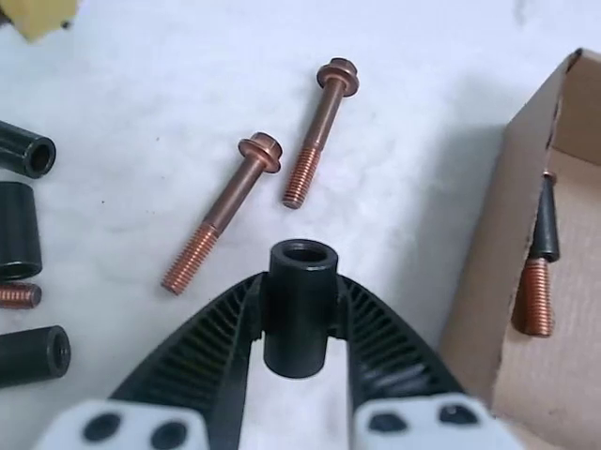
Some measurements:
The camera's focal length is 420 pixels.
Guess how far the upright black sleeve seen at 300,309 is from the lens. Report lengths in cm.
Approximately 11.8 centimeters.

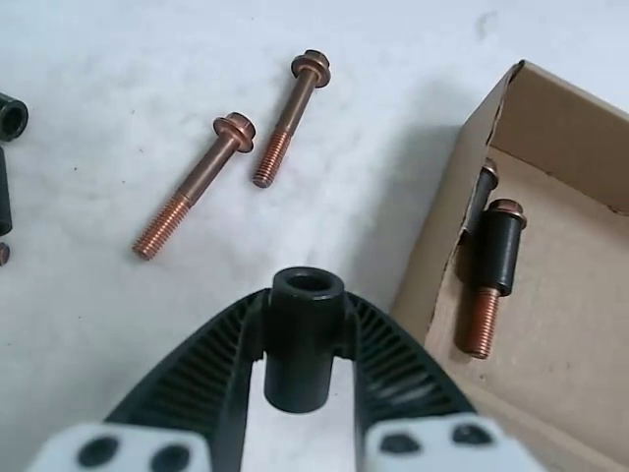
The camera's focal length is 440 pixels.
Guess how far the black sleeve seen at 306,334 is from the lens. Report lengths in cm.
Approximately 11.8 centimeters.

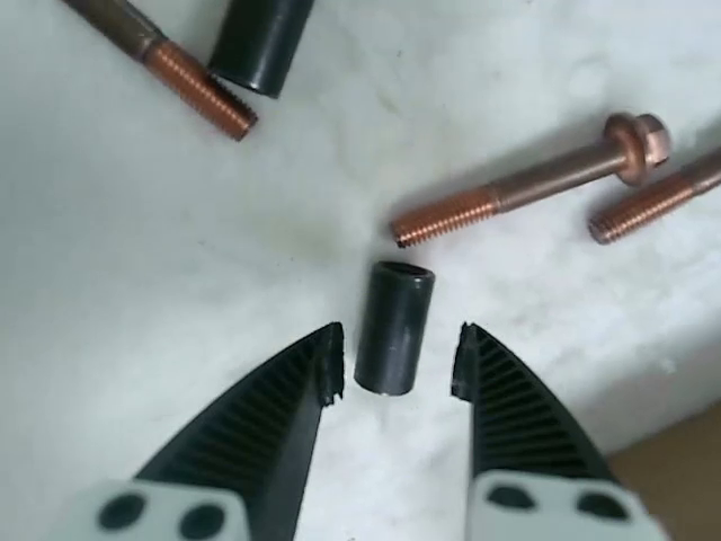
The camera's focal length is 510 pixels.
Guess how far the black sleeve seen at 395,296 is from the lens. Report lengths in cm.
Approximately 13.9 centimeters.

